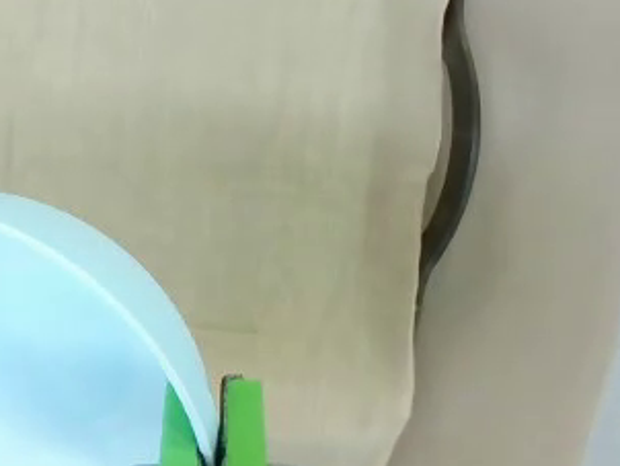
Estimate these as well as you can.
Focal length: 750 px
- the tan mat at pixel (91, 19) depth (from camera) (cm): 33.1
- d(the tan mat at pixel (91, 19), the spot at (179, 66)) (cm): 4.9
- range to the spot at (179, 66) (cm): 33.5
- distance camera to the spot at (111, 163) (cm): 34.3
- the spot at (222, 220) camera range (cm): 35.0
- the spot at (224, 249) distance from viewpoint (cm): 35.3
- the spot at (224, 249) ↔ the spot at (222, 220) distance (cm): 1.4
